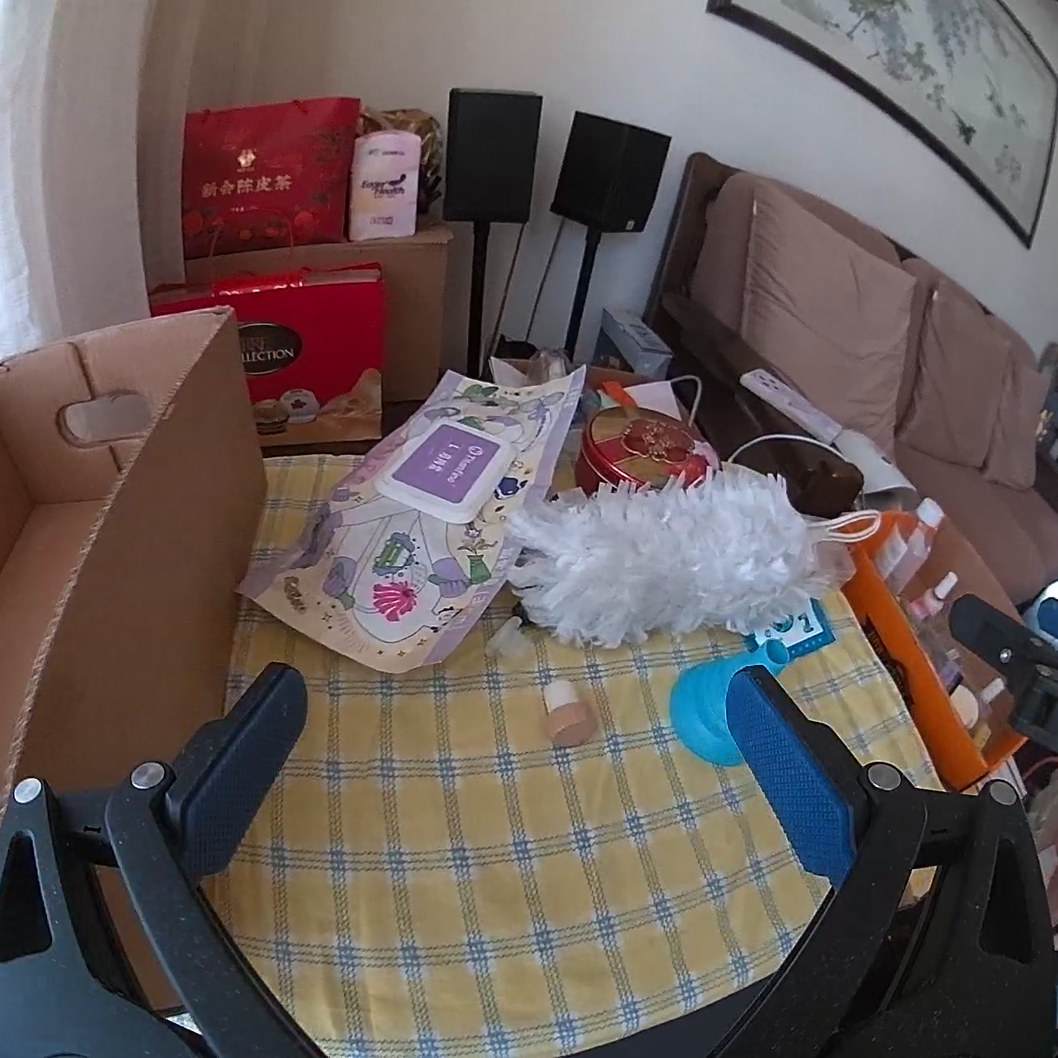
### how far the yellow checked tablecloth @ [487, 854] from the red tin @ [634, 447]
28.8 centimetres.

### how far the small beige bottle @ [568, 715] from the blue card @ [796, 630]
18.9 centimetres.

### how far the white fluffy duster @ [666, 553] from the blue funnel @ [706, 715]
9.3 centimetres.

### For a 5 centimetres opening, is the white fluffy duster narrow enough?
Nope.

